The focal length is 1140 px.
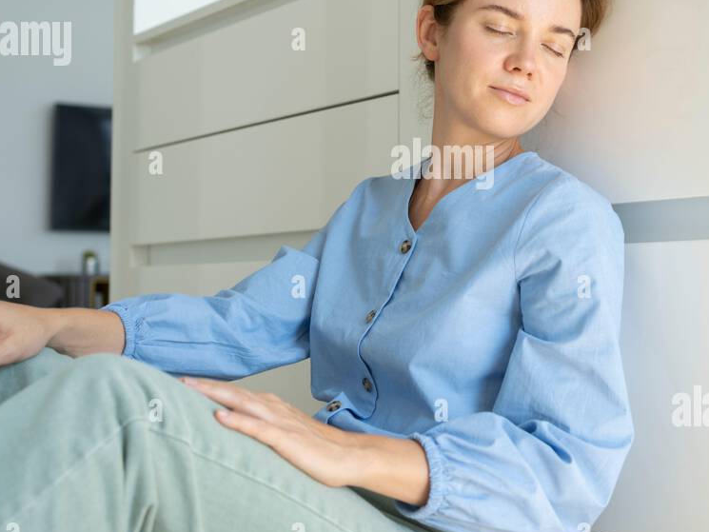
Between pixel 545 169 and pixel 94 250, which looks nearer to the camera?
pixel 545 169

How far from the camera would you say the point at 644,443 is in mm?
1520

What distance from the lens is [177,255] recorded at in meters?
2.95

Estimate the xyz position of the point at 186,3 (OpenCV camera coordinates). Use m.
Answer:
(-0.48, -0.75, 3.26)

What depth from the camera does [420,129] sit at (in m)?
2.05

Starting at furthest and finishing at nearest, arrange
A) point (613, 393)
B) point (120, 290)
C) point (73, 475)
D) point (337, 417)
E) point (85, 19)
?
point (85, 19), point (120, 290), point (337, 417), point (613, 393), point (73, 475)

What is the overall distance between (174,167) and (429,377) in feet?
5.51

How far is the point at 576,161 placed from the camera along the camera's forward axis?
1.68m

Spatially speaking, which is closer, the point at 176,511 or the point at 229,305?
the point at 176,511

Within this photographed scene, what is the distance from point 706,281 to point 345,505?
0.59 meters

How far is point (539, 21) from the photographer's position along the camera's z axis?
1.49m

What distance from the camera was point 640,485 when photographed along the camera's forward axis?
1532 millimetres

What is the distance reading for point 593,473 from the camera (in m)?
1.22

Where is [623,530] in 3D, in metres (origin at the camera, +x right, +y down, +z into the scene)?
(0.37, 0.36, 1.56)

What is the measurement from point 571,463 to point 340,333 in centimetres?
45

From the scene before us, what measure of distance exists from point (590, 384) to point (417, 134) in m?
0.90

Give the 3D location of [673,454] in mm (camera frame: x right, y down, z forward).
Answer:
(416, 246, 1482)

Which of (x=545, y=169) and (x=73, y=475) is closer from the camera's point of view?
(x=73, y=475)

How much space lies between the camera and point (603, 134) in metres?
1.63

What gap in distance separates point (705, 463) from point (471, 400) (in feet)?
1.07

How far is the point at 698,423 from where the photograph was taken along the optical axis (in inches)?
57.1

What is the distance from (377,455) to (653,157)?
64cm

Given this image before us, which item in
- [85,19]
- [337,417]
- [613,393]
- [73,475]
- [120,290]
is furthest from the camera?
[85,19]
